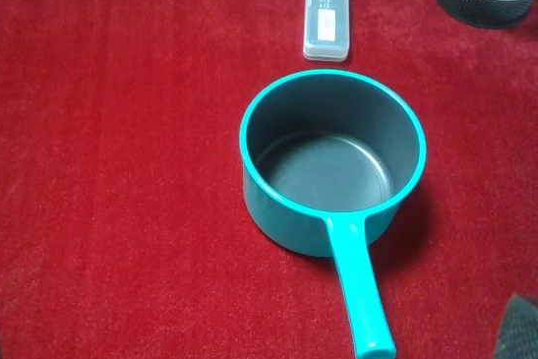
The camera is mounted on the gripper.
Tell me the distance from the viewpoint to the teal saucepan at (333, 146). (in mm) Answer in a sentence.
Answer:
Relative to the camera, the teal saucepan at (333, 146) sits at a depth of 432 millimeters.
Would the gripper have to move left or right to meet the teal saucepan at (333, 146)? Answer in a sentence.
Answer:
Relative to my fingers, the teal saucepan at (333, 146) is on my right.
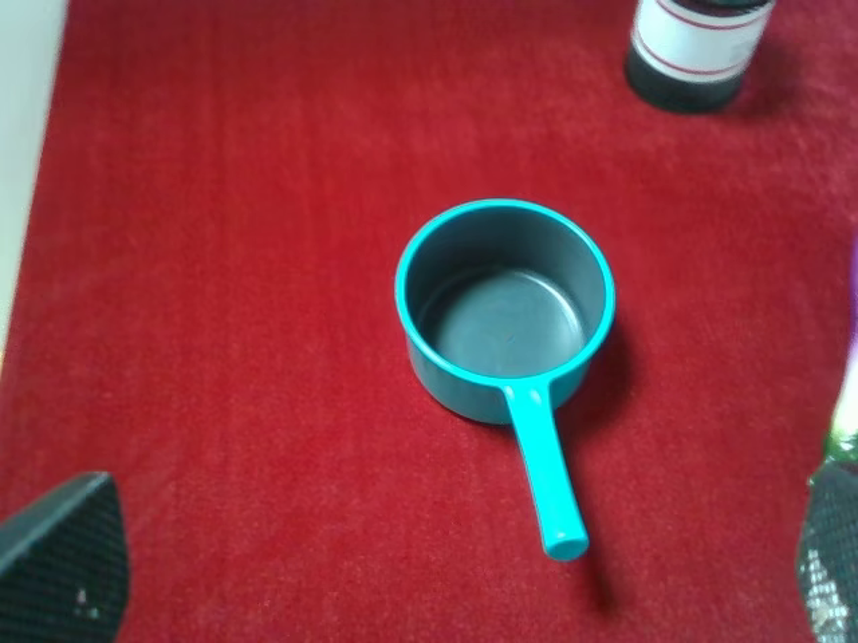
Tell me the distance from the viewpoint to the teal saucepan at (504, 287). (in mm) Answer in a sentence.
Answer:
Relative to the camera, the teal saucepan at (504, 287) sits at a depth of 487 millimeters.
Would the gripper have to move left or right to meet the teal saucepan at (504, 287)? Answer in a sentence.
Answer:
Relative to my fingers, the teal saucepan at (504, 287) is on my right.
